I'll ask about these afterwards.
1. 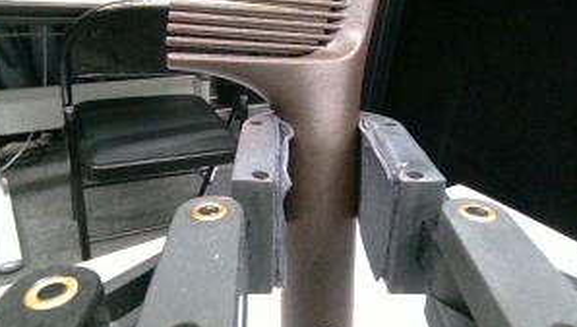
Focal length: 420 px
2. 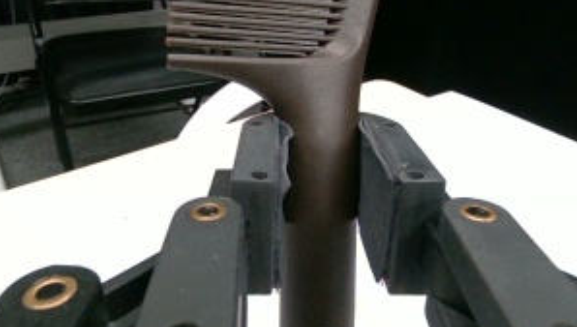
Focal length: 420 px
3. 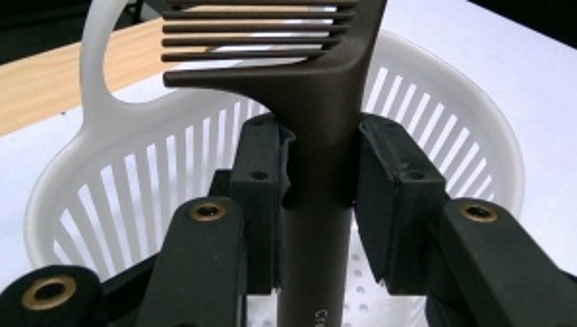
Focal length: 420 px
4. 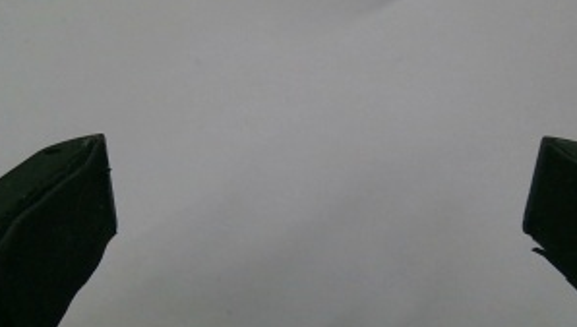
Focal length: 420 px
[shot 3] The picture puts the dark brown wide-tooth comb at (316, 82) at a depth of 0.095 meters.
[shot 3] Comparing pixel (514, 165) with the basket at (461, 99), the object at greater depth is the basket at (461, 99).
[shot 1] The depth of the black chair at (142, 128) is 1.108 meters.
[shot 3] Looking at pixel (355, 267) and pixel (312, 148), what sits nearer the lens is pixel (312, 148).
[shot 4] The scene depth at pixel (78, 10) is 0.273 meters.
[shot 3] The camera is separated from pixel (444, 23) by 0.400 meters.
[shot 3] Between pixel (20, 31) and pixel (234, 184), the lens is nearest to pixel (234, 184).
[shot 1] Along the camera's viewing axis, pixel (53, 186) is 1.593 meters out.
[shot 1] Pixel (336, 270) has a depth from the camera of 0.105 meters.
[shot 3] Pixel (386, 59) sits 0.166 meters from the camera.
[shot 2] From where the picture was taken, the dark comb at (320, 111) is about 0.098 meters away.
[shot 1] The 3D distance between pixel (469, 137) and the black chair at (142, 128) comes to 0.951 meters.
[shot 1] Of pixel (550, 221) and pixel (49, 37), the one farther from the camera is pixel (49, 37).
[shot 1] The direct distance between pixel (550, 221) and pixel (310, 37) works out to 1.218 meters.
